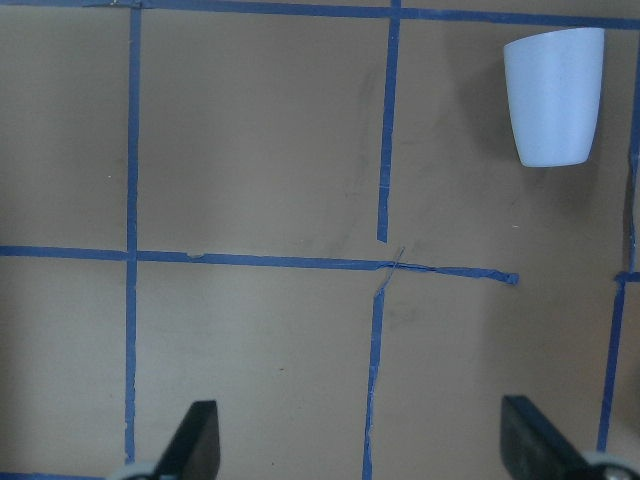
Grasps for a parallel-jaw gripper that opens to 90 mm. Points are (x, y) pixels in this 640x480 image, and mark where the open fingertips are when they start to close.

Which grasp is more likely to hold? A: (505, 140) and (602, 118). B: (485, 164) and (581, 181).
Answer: A

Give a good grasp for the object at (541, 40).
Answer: [[503, 109], [602, 97]]

